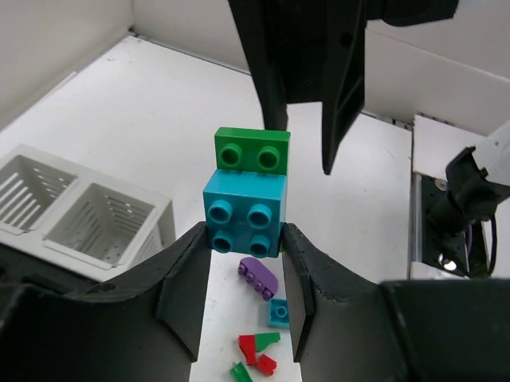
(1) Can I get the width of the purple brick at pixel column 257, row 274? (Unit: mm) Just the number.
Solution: 31
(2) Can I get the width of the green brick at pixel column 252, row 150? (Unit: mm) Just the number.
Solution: 18
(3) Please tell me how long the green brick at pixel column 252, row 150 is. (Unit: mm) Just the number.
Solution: 31
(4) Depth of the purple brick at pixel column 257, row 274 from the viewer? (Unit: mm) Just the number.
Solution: 410
